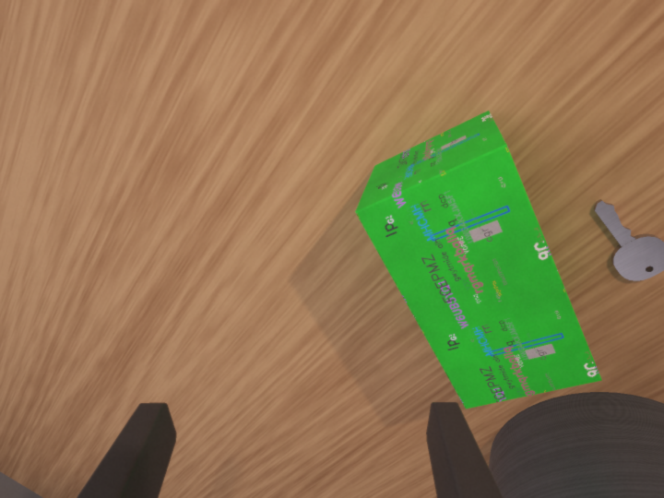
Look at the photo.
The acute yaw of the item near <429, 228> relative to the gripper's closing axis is 61°.
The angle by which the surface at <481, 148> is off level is 90°.
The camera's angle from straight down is 31°.
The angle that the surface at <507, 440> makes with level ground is 80°.
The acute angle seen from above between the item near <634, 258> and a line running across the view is 46°.
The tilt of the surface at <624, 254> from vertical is 90°.
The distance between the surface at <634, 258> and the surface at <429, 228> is 14cm.
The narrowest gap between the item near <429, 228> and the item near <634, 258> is 3cm.
